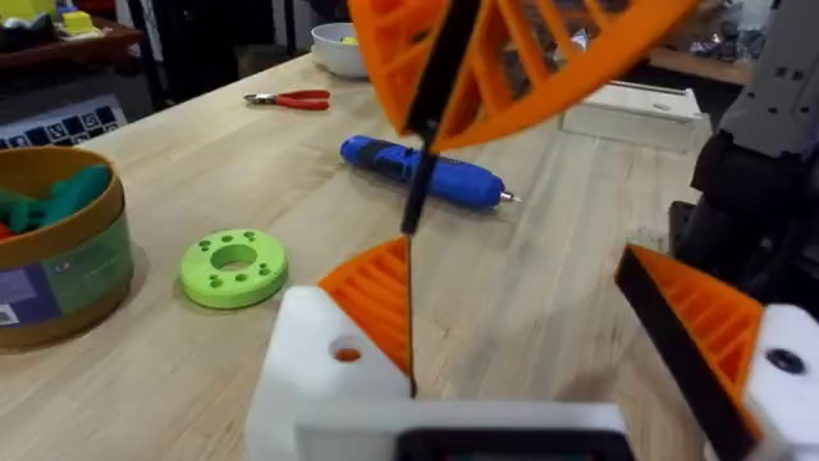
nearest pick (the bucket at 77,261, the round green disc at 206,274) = the bucket
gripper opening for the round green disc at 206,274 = 8.8 cm
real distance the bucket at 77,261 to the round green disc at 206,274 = 8.9 cm
